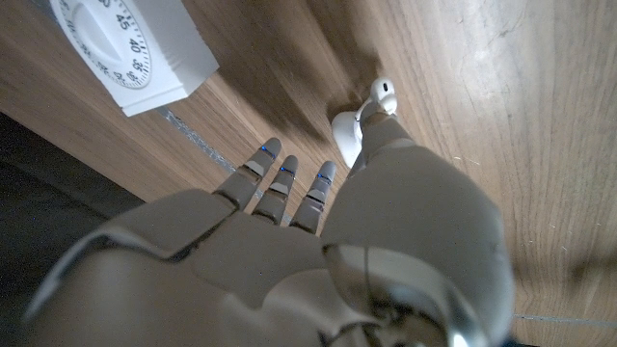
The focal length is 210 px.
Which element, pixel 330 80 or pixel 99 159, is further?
pixel 99 159

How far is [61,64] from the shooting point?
8.63 inches

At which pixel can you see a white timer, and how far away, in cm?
(136,48), 14.1 cm

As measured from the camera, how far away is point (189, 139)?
0.261 m

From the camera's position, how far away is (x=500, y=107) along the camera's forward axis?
0.518ft

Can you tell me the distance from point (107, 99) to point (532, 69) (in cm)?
38.8

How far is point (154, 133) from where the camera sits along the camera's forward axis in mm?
267

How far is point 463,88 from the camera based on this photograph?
154mm

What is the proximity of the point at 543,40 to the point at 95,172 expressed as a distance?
0.584 metres

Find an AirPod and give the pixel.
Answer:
(383,93)

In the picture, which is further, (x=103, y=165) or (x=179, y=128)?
(x=103, y=165)

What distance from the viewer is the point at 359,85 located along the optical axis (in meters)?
0.169

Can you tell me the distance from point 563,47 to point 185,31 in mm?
244

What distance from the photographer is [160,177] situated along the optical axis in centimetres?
34.6

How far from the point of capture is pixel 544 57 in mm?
132

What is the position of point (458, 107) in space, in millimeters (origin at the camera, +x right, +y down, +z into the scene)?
(112, -52, 165)

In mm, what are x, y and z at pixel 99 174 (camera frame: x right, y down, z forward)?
(-383, -10, 386)

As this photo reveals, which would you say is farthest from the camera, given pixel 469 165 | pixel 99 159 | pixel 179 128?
pixel 99 159

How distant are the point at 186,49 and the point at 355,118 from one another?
134 millimetres

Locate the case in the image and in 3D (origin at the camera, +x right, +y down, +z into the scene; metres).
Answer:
(346, 136), at (0.029, -0.035, 0.181)
